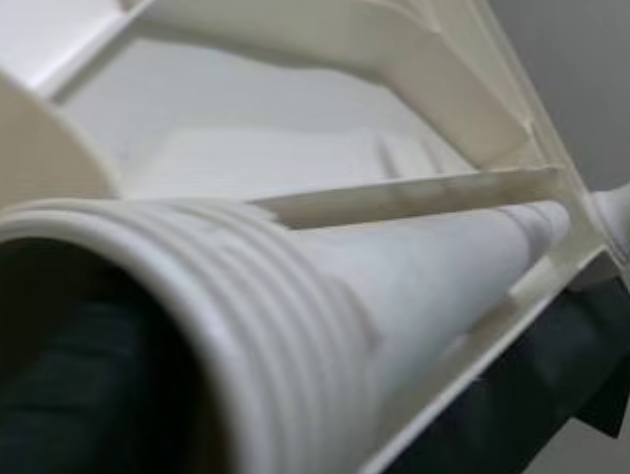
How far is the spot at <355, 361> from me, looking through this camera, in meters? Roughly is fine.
Looks like 0.08 meters.

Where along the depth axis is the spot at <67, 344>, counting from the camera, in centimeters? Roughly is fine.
About 6 centimeters.

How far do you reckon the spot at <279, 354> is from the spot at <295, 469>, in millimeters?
Just about 10 millimeters.

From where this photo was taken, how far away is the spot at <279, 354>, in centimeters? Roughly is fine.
Close to 7 centimeters.

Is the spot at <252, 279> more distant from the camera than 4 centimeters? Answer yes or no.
yes

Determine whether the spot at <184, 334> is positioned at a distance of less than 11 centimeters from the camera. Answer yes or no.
yes

